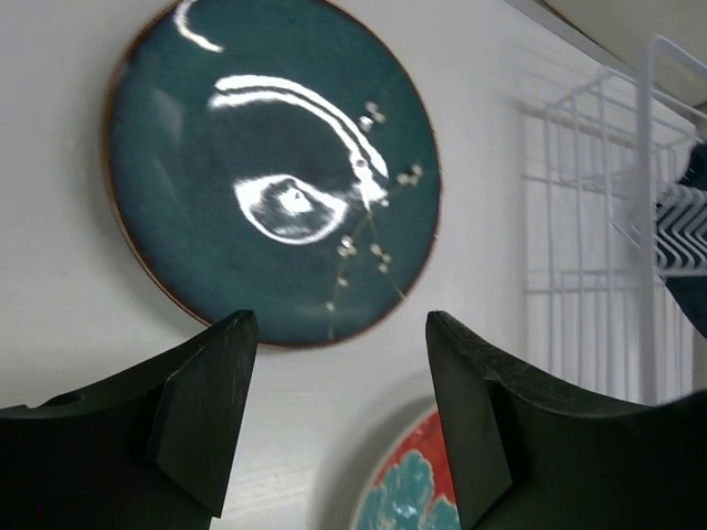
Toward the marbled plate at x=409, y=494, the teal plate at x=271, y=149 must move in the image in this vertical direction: down.
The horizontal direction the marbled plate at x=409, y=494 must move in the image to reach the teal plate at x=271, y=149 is left.
